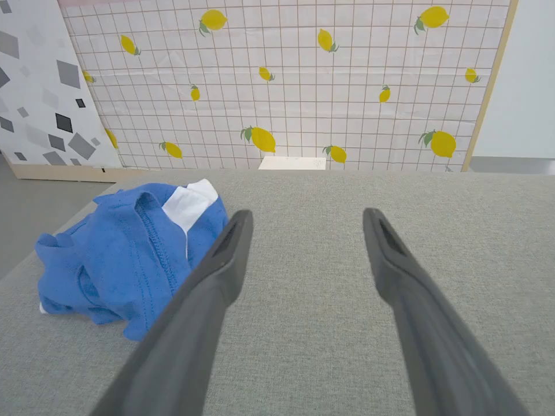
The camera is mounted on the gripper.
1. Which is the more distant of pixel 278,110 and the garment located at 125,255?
pixel 278,110
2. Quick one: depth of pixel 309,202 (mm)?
around 374 millimetres
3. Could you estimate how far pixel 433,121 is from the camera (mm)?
around 823 millimetres
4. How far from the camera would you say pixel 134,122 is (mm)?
around 1007 millimetres
